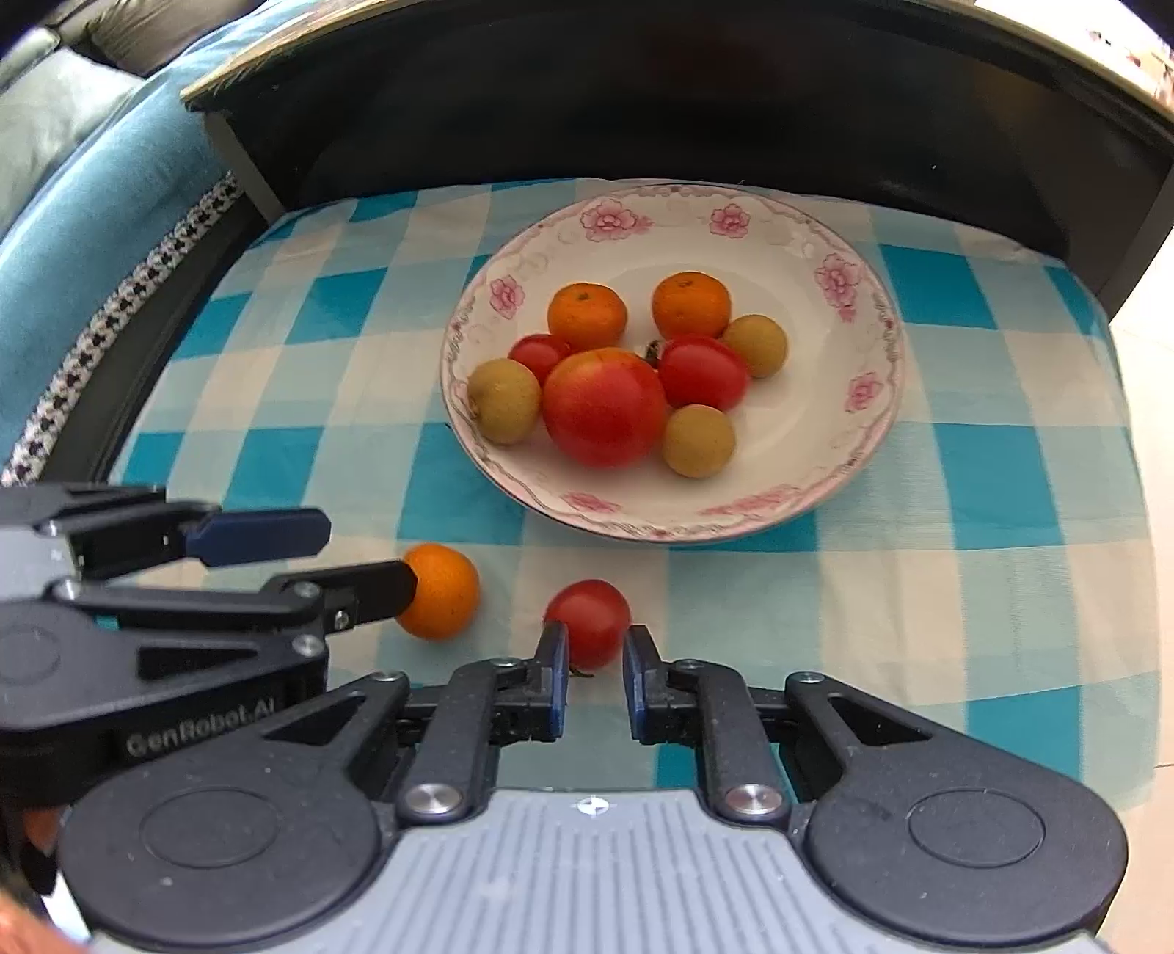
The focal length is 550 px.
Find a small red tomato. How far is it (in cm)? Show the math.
Location: (589, 621)
Edge pixels: (570, 585), (614, 661)
Size in pixels = sqrt((614 - 570)^2 + (661 - 585)^2) = 88 px
Physical size: about 2.6 cm
Distance = focal length * physical size / size in pixels = 550 * 2.6 / 88 = 16.2 cm
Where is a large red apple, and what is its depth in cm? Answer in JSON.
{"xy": [604, 406], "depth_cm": 17.6}
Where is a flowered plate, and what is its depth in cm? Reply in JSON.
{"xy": [874, 412], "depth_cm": 16.9}
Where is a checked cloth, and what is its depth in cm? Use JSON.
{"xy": [991, 573], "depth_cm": 16.5}
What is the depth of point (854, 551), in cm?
18.3
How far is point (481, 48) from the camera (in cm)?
20.5
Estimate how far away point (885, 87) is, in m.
0.17
